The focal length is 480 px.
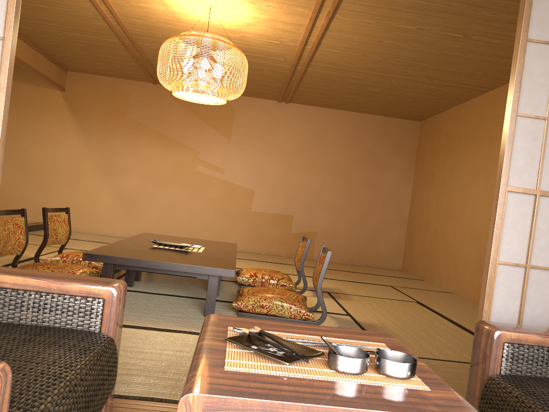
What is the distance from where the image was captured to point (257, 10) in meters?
4.19

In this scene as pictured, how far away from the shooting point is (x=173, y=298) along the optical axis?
3718 millimetres

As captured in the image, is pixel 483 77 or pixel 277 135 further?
pixel 277 135

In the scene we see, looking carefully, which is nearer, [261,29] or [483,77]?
[261,29]

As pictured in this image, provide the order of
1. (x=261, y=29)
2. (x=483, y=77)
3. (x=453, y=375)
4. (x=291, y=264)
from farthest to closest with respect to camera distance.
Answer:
(x=291, y=264)
(x=483, y=77)
(x=261, y=29)
(x=453, y=375)

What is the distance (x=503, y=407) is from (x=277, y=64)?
502 cm

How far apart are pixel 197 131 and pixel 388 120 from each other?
10.3 feet

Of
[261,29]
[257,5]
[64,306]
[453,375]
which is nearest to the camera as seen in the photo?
[64,306]

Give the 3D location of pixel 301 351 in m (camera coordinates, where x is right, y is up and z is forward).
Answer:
(0.06, -0.30, 1.03)

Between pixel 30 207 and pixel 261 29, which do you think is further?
pixel 30 207

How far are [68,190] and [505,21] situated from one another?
253 inches

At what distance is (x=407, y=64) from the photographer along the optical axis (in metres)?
5.12

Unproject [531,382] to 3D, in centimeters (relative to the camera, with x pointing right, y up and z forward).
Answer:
(73, -48, 136)

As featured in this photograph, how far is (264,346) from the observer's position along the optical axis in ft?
3.43

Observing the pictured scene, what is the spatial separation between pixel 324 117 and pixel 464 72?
292 cm

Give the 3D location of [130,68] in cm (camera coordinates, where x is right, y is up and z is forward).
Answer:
(-208, 211, 683)

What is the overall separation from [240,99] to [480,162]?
3.80 metres

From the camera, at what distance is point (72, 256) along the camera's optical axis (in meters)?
4.18

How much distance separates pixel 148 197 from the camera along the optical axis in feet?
25.0

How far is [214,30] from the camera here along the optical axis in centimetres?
482

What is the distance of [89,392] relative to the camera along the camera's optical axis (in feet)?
3.51

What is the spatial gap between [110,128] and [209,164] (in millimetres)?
1655

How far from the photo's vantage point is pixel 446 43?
14.4 ft
